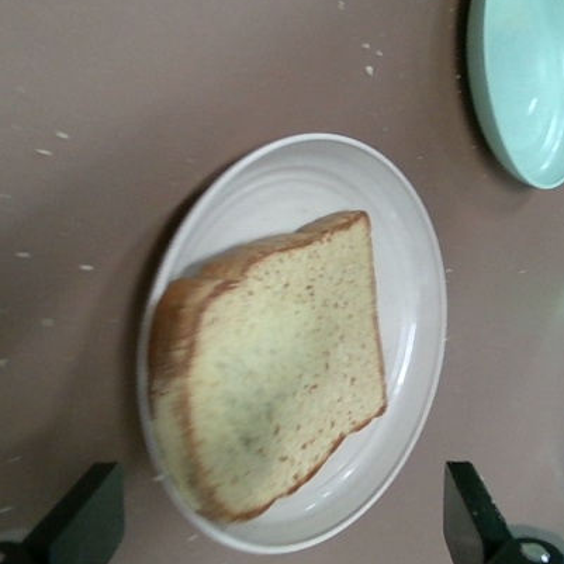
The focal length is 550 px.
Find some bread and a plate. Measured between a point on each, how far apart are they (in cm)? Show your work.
Bread: pixel (272, 360), depth ~ 23.7 cm
Plate: pixel (421, 276), depth ~ 33.3 cm
Offset across the image ~ 9.0 cm
Depth offset = 33.3 - 23.7 = 9.6 cm
Straight-line distance = sqrt(offset across the image**2 + depth offset**2) = sqrt(9.0**2 + 9.6**2) = 13.2 cm
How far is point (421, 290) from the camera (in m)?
0.334
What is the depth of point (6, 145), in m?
0.188
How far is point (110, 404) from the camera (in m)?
0.220
